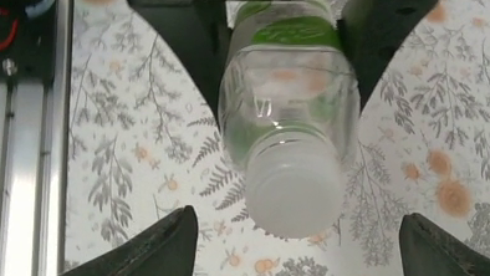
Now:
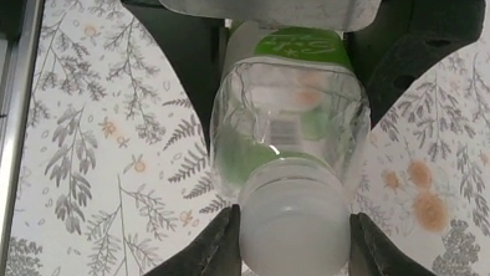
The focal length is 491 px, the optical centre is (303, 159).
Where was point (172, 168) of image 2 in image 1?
[202, 183]
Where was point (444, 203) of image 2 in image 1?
[466, 188]
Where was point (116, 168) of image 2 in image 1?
[151, 189]
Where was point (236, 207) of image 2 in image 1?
moved
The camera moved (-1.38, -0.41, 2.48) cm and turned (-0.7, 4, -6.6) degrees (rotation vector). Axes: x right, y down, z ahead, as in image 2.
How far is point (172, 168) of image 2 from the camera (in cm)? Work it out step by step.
Match in image 1: (202, 183)
Lens distortion: small
Without the rotation = (202, 183) rotated by (0.7, -4, 6.6) degrees = (164, 163)
Parallax in x = 164 - 172 = -8 px, too small to triangulate
Estimated depth ≈ 42.2 cm
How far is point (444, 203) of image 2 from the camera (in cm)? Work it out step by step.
Match in image 1: (466, 188)
Lens distortion: small
Without the rotation = (466, 188) rotated by (0.7, -4, 6.6) degrees = (425, 198)
Parallax in x = 425 - 444 = -19 px
Pixels from centre = 425 - 303 = 122 px
Depth = (focal length · move right - pixels from centre · move ahead) / parallax = (491 · (-1.38) - 122 · 2.48) / (-19) = (-677.58 - 302.56) / (-19) = -980.14 / (-19) = 51.6 cm
